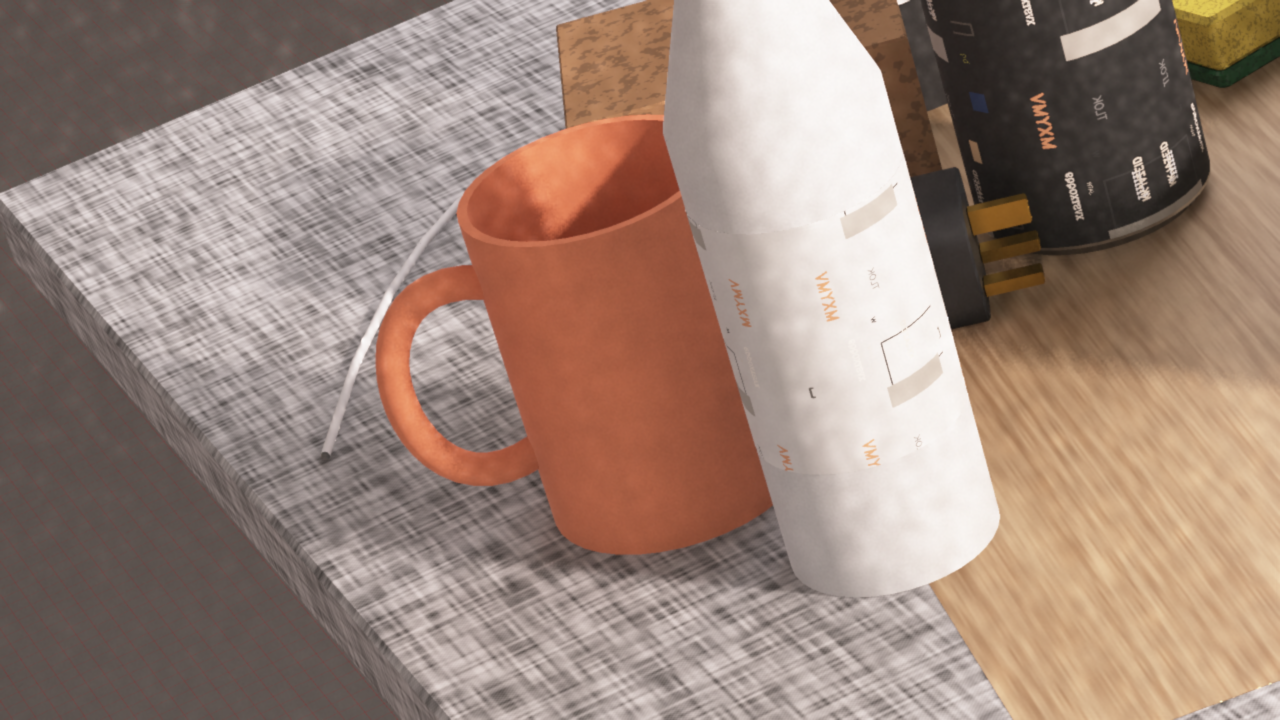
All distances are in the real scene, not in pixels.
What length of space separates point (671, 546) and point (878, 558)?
0.081 m

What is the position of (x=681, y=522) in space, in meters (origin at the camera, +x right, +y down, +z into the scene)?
(0.012, 0.046, 1.273)

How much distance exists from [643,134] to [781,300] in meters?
0.126

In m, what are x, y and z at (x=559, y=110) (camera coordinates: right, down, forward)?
(-0.028, -0.087, 1.568)

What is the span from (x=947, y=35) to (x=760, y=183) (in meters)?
0.198

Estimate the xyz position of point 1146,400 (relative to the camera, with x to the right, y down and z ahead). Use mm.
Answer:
(145, 12, 1279)

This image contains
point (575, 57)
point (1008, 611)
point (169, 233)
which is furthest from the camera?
point (169, 233)

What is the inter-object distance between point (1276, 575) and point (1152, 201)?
208 millimetres

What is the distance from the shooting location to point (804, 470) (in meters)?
1.211

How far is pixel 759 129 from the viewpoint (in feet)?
3.808

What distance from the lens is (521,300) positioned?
4.097ft

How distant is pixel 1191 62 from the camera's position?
4.759 ft

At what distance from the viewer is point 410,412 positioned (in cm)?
127.9

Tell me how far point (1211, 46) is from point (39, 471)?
2.163 metres

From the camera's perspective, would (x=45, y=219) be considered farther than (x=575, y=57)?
Yes

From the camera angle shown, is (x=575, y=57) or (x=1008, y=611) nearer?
(x=1008, y=611)

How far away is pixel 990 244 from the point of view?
1.362m

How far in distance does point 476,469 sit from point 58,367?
2392 mm

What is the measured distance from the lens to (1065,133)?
1344 mm

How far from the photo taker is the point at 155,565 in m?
3.301

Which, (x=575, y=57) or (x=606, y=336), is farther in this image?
(x=575, y=57)

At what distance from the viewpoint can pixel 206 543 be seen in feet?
10.859

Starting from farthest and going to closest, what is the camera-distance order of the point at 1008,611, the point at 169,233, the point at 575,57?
the point at 169,233 → the point at 575,57 → the point at 1008,611
